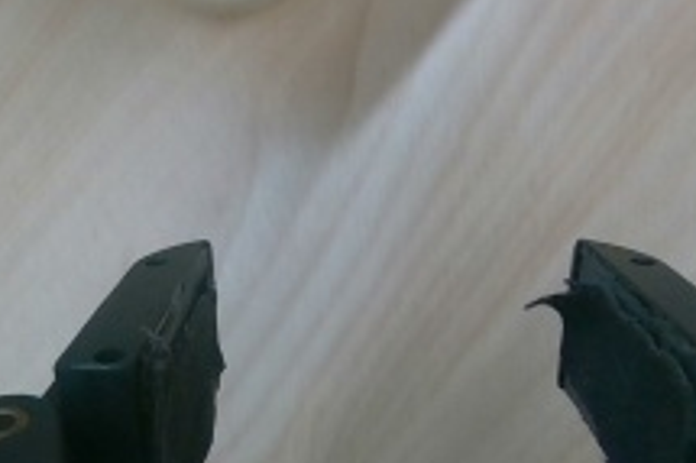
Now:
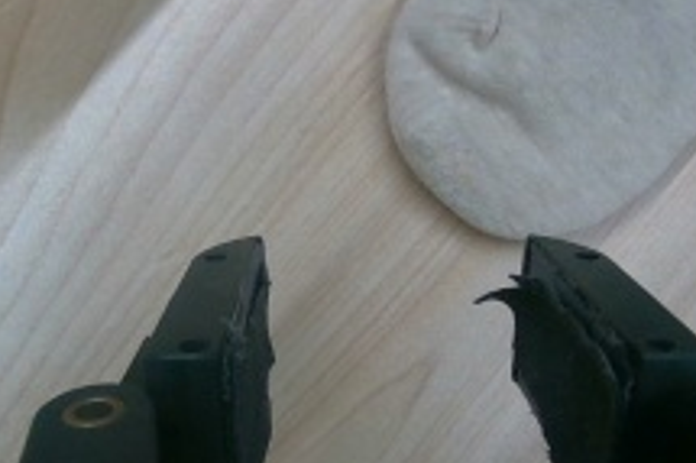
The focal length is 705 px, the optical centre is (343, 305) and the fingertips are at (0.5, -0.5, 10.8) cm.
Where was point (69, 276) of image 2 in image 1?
[419, 221]
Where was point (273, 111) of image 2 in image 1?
[625, 47]
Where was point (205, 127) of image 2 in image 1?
[555, 69]
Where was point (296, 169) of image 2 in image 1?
[652, 106]
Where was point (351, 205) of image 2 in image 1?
out of view
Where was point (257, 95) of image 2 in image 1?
[607, 33]
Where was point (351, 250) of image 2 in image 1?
out of view
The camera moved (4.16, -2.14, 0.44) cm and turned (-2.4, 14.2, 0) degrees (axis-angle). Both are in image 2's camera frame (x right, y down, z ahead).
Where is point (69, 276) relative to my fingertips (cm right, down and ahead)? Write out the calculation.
Match in image 1: (419, 221)
Lens distortion: small
With the camera's turn undone = (419, 221) rotated by (2.4, -14.2, 0) degrees = (243, 190)
Disparity in x = 243 - 69 = 174 px
Pixels from centre = 243 - 343 = -100 px
Depth = (focal length * move right - pixels from centre * move ahead) / disparity = (705 * 4.16 - (-100) * 0.44) / 174 = (2932.8 - (-44)) / 174 = 2976.8 / 174 = 17.1 cm
Right of the camera = (x - centre x) * depth / focal length = (69 - 343) * 17.1 / 705 = -6.6 cm
Down from the camera = (y - centre y) * depth / focal length = (276 - 305) * 17.1 / 705 = -0.7 cm
Offset = (right, down, depth) - fingertips = (-6.6, -0.7, 17.1) - (0.5, -0.5, 10.8) = (-7.1, -0.2, 6.3) cm
Between the fingers? no
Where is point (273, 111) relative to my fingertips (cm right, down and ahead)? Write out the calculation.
Match in image 1: (625, 47)
Lens distortion: small
With the camera's turn undone = (625, 47) rotated by (2.4, -14.2, 0) degrees = (440, 31)
Disparity in x = 440 - 273 = 167 px
Pixels from centre = 440 - 343 = 97 px
Depth = (focal length * move right - pixels from centre * move ahead) / disparity = (705 * 4.16 - 97 * 0.44) / 167 = (2932.8 - 42.68) / 167 = 2890.12 / 167 = 17.3 cm
Right of the camera = (x - centre x) * depth / focal length = (273 - 343) * 17.3 / 705 = -1.7 cm
Down from the camera = (y - centre y) * depth / focal length = (111 - 305) * 17.3 / 705 = -4.8 cm
Offset = (right, down, depth) - fingertips = (-1.7, -4.8, 17.3) - (0.5, -0.5, 10.8) = (-2.2, -4.3, 6.5) cm
Between the fingers? no
